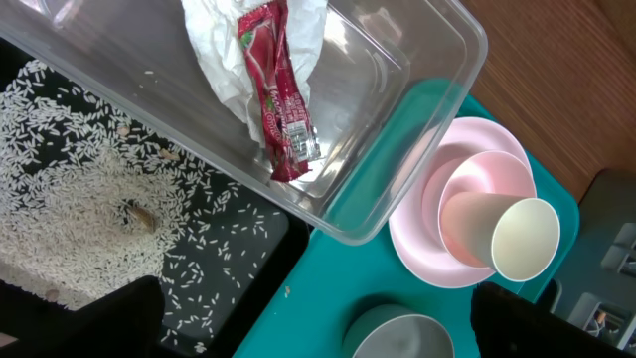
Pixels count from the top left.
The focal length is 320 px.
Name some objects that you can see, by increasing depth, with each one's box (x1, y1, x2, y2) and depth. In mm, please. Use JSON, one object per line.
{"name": "white crumpled tissue", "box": [182, 0, 327, 147], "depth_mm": 242}
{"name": "red snack wrapper", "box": [238, 1, 318, 182], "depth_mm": 267}
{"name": "beige cup", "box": [441, 192, 560, 281], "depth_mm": 281}
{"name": "black tray", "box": [0, 39, 310, 356], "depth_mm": 306}
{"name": "clear plastic container", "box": [0, 0, 487, 245], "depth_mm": 322}
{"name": "teal tray", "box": [236, 82, 579, 358], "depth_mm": 337}
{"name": "gray cup", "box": [343, 304, 454, 358], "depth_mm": 349}
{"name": "pink plate", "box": [389, 117, 530, 288], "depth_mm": 356}
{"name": "pink bowl", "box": [422, 151, 536, 268], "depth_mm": 356}

